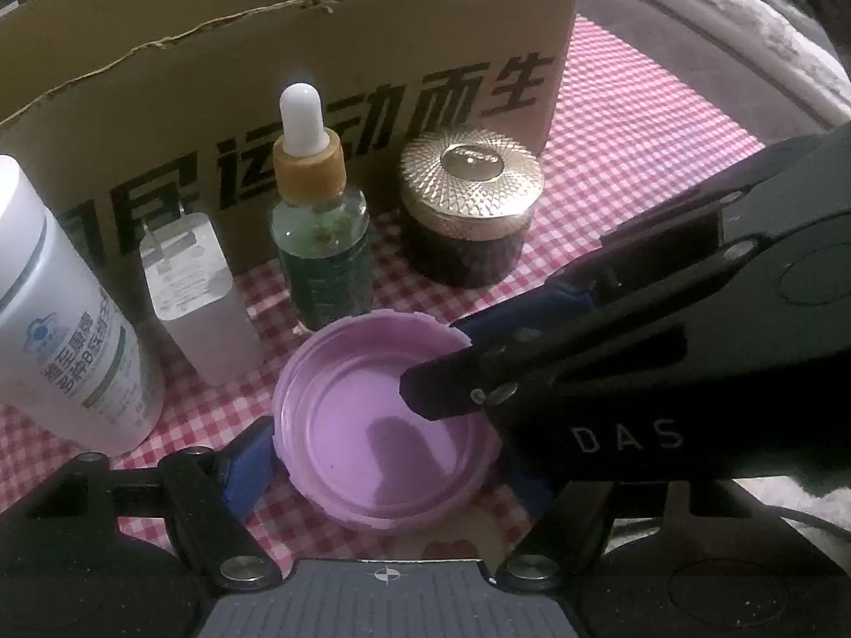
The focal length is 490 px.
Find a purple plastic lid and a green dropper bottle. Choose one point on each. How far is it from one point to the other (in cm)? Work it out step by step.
Purple plastic lid: pixel (382, 426), depth ≈ 15.4 cm
Green dropper bottle: pixel (321, 237), depth ≈ 14.5 cm
Offset in the image plane ≈ 6.2 cm
Depth offset = 15.4 − 14.5 = 0.9 cm
Straight-line distance = √(offset in the image plane² + depth offset²) = √(6.2² + 0.9²) = 6.3 cm
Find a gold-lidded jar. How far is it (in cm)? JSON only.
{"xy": [472, 204], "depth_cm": 16.7}
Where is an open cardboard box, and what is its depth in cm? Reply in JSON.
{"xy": [285, 64], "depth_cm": 13.7}
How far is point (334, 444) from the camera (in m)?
0.150
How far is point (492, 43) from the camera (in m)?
0.169
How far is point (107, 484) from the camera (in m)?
0.079
